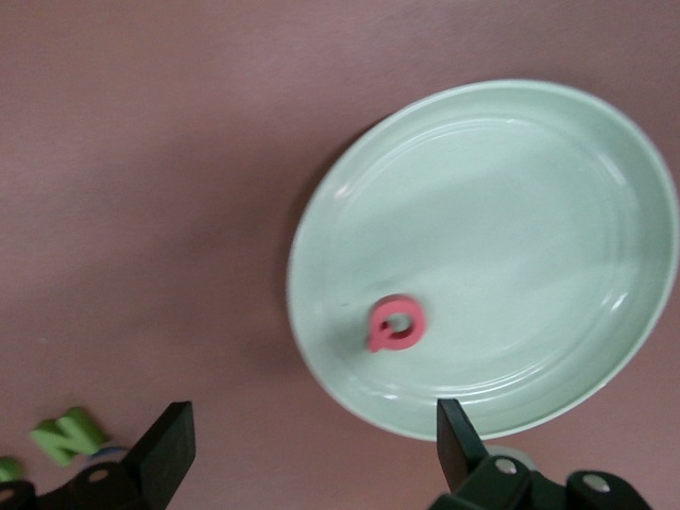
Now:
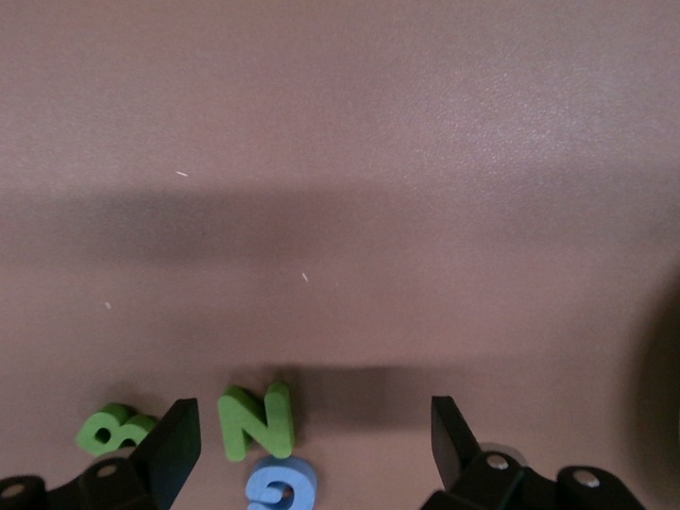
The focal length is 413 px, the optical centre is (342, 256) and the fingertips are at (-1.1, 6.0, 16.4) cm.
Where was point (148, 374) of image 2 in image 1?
out of view
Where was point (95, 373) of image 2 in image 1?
out of view
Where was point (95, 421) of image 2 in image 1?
out of view
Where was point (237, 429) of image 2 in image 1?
[54, 447]
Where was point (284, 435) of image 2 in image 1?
[87, 439]
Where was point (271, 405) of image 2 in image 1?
[67, 425]
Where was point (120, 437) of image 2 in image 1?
out of view
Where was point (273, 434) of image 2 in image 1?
[81, 441]
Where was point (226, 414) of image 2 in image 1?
[42, 441]
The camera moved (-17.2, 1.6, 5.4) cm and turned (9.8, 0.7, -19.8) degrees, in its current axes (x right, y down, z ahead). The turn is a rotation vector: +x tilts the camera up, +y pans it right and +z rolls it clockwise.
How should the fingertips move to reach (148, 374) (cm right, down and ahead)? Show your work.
Match in image 1: out of view, so can't triangulate
Depth ≈ 18.2 cm
Right of the camera = (x - centre x) × depth / focal length = (148 - 342) × 18.2 / 413 = -8.5 cm
Down from the camera = (y - centre y) × depth / focal length = (374 - 256) × 18.2 / 413 = 5.2 cm
From the fingertips = (right, down, depth) - fingertips = (-8.5, 5.2, 18.2) - (-1.1, 6.0, 16.4) = (-7.4, -0.8, 1.8) cm
Would closing now pinch that exact spot? no
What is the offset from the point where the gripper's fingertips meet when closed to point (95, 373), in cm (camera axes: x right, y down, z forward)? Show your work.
Match in image 1: out of view, so can't triangulate
Depth ≈ 18.3 cm
Right of the camera ≈ -11.1 cm
Down from the camera ≈ 5.2 cm
From the fingertips = (right, down, depth) - fingertips = (-11.1, 5.2, 18.3) - (-1.1, 6.0, 16.4) = (-10.0, -0.8, 1.9) cm
Would closing now pinch that exact spot? no
